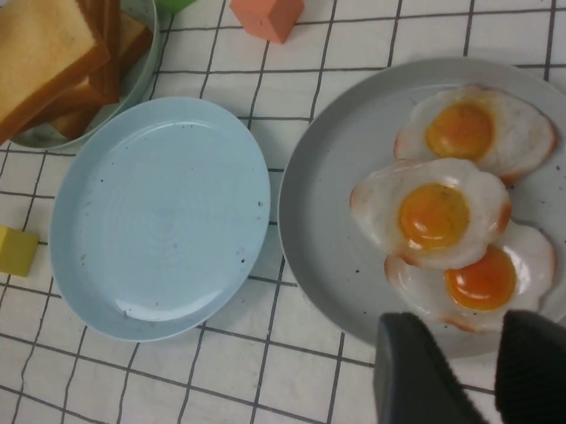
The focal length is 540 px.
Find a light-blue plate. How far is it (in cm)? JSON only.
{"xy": [163, 201], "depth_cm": 41.4}
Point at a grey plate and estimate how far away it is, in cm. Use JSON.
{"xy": [562, 203], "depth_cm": 30.2}
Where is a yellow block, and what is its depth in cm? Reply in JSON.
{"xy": [2, 248], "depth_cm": 42.8}
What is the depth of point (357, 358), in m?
0.326
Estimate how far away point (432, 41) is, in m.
0.364
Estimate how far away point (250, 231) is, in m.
0.376
